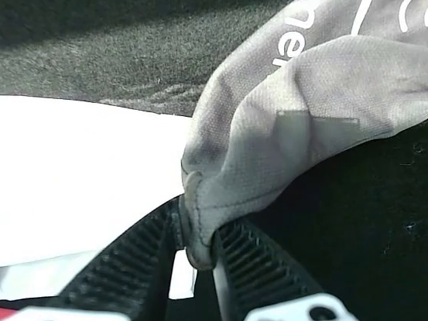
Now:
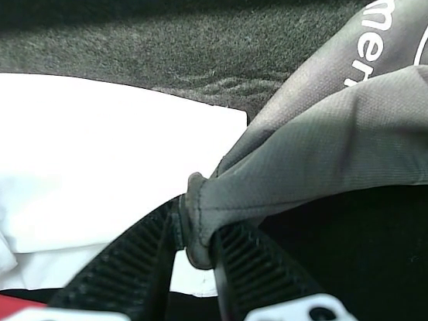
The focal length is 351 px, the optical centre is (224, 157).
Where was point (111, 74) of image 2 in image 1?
[57, 90]
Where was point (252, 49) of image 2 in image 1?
[195, 55]
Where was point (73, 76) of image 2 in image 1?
[21, 95]
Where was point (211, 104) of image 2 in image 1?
[159, 113]
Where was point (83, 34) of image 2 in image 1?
[25, 53]
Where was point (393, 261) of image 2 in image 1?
[364, 255]
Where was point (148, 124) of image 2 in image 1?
[101, 136]
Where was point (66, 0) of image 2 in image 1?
[4, 21]
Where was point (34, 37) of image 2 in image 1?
out of view
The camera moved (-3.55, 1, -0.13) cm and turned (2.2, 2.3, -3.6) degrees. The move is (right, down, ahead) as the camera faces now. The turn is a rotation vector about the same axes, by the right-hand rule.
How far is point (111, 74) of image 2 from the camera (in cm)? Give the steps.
Same point in image 1: (57, 90)
Lens distortion: small
Corrected for the turn = (57, 90) rotated by (-2.2, -2.3, 3.6) degrees = (45, 92)
Disparity in x = 45 - 111 = -66 px
Pixels from centre = 45 - 224 = -179 px
Depth = (focal length * move right - pixels from centre * move ahead) / disparity = (351 * (-3.55) - (-179) * (-0.13)) / (-66) = (-1246.05 - 23.27) / (-66) = -1269.32 / (-66) = 19.2 cm
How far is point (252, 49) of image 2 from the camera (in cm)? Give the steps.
Same point in image 1: (195, 55)
Lens distortion: small
Corrected for the turn = (195, 55) rotated by (-2.2, -2.3, 3.6) degrees = (187, 67)
Disparity in x = 187 - 252 = -65 px
Pixels from centre = 187 - 224 = -37 px
Depth = (focal length * move right - pixels from centre * move ahead) / disparity = (351 * (-3.55) - (-37) * (-0.13)) / (-65) = (-1246.05 - 4.81) / (-65) = -1250.86 / (-65) = 19.2 cm
